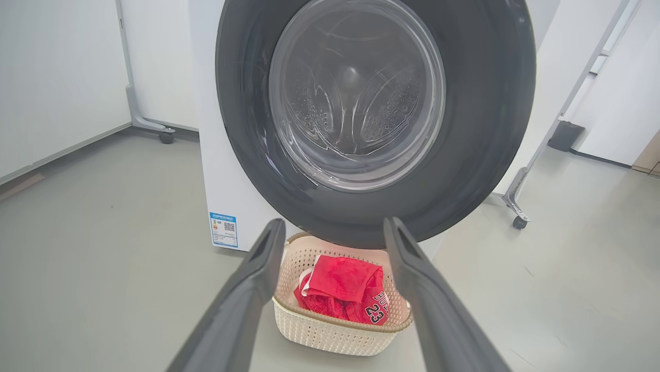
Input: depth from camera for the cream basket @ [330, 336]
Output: around 16.8 in
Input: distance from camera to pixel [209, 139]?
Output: around 19.3 in
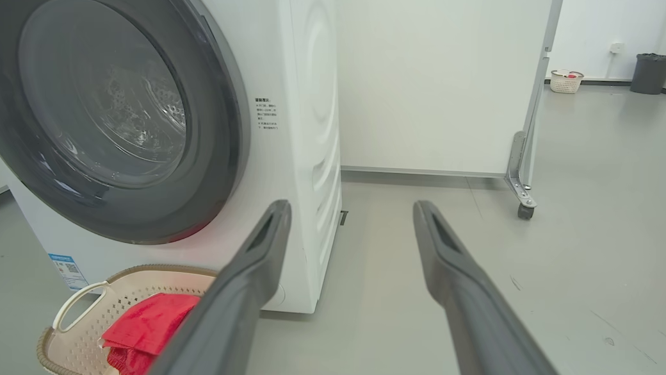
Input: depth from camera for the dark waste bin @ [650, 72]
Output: around 95.5 in
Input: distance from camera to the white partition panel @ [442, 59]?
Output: around 36.3 in
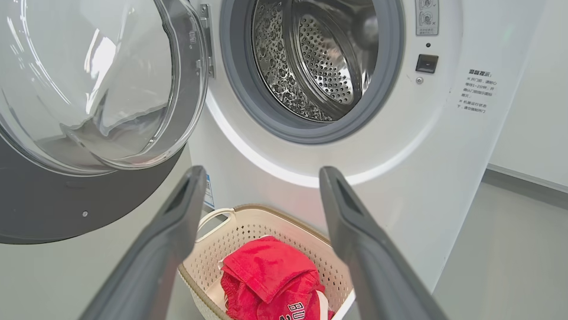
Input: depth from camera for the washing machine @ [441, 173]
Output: around 15.4 in
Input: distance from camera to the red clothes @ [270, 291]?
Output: around 17.4 in
